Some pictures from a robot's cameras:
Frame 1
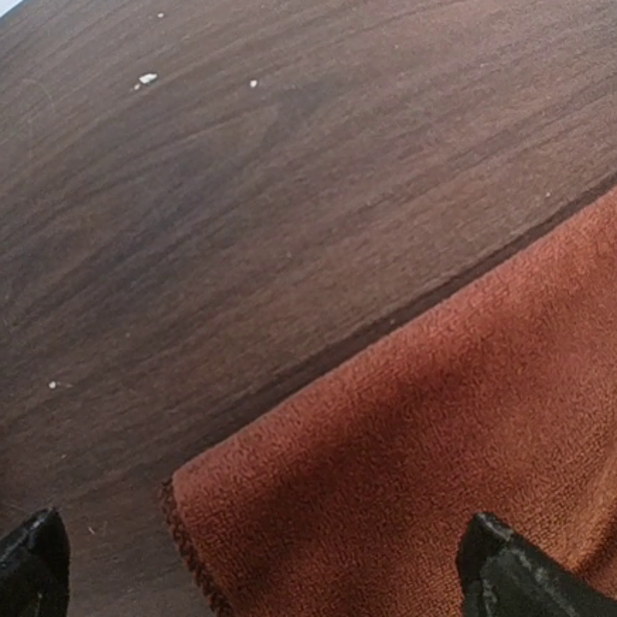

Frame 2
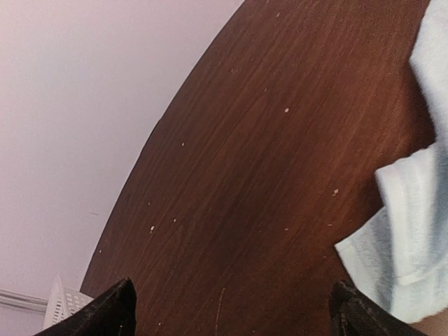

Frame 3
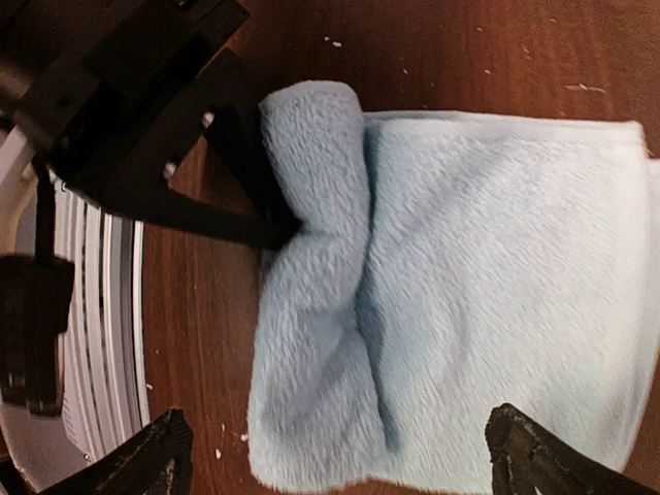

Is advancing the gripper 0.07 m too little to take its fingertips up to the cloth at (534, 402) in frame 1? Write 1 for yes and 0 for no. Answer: 0
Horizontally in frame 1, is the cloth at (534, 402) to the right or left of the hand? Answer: right
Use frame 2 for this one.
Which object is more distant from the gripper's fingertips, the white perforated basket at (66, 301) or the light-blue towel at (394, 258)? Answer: the white perforated basket
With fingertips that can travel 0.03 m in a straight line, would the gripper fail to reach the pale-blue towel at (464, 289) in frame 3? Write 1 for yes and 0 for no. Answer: 1
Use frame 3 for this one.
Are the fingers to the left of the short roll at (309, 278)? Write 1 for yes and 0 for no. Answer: 0
